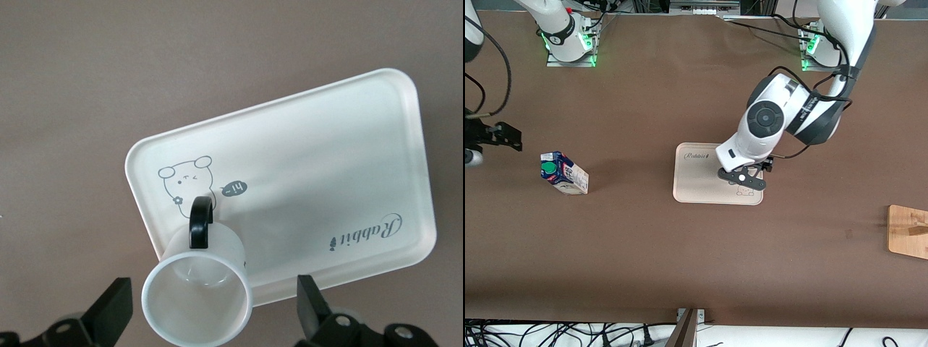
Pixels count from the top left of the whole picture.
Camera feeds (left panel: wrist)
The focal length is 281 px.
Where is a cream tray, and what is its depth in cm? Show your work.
Location: (310, 143)
Endpoints: (151, 239), (426, 158)
Size in pixels = √((426 − 151)² + (239 − 158)²) = 287 px
Real size ≈ 31.2 cm
Depth = focal length × real size ÷ size in pixels = 281 × 31.2 ÷ 287 = 30.5 cm
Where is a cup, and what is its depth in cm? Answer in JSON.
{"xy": [197, 303], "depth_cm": 29.9}
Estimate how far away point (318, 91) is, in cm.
28.4
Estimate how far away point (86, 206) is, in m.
0.309
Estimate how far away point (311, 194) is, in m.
0.307
